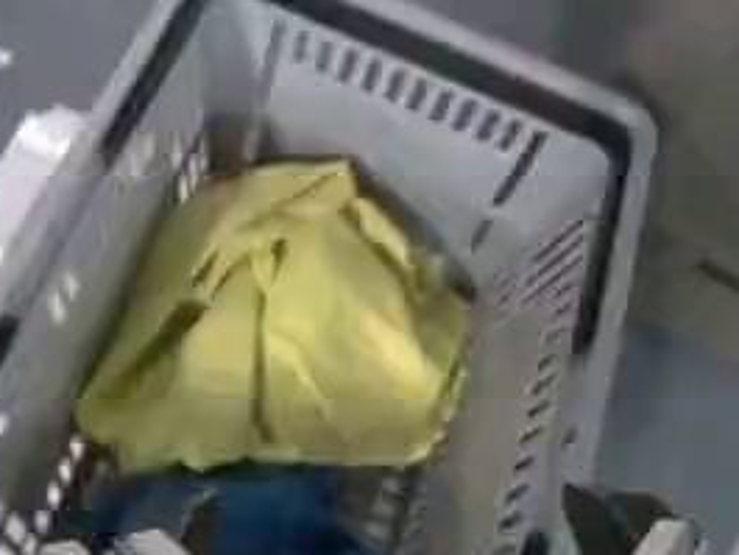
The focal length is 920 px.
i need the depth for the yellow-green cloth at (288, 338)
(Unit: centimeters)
Roughly 56.1 cm.
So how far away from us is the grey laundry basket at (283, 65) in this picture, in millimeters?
Approximately 629 mm.
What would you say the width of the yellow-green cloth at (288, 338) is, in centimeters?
I'd estimate 23.8 cm.
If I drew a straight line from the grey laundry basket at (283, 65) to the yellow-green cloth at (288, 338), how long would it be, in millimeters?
~195 mm
